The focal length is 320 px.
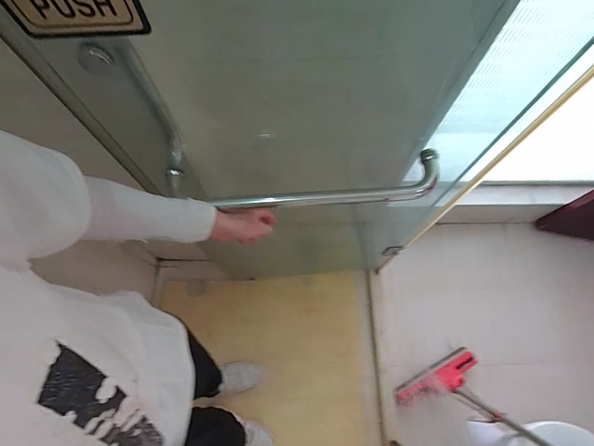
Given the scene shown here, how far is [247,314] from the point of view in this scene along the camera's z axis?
4.004ft

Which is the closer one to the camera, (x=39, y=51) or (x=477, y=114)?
(x=39, y=51)

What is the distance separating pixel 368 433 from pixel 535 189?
1.036 meters

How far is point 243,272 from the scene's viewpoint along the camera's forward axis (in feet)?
4.159

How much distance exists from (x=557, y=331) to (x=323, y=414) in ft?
2.630

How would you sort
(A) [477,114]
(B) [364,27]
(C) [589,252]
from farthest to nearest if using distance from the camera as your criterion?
(C) [589,252]
(A) [477,114]
(B) [364,27]

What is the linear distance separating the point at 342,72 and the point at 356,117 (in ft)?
0.532

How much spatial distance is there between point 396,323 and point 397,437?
0.382 m

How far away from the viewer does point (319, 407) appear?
108.6 centimetres

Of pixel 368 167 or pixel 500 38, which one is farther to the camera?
pixel 368 167

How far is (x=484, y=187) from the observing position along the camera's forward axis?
118.8cm

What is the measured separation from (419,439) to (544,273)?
0.702 meters

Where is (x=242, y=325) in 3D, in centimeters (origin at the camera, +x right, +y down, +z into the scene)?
(-20.6, 38.7, 120.4)

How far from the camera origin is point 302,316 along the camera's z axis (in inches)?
48.11

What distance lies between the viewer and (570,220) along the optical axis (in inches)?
44.14

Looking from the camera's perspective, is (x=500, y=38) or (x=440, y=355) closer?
(x=500, y=38)

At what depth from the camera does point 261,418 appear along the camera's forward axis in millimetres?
1075

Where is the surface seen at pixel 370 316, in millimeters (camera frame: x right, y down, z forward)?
(272, 347, 1190)

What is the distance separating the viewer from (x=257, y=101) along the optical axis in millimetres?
683

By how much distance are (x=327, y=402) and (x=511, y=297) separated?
74.5cm

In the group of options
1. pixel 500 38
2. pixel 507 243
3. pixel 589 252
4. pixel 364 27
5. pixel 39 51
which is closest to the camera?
pixel 39 51

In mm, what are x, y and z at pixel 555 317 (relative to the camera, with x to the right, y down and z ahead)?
(841, 308, 1041)

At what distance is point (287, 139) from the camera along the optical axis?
86.9 centimetres
